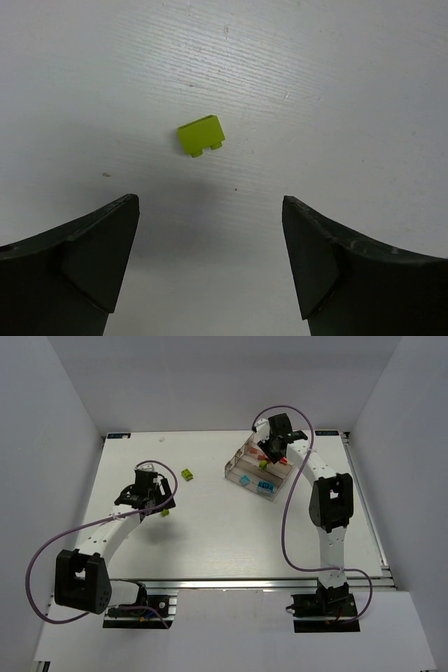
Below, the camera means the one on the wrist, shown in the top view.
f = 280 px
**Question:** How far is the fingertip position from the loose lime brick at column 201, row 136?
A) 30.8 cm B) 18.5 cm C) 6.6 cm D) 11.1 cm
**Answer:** C) 6.6 cm

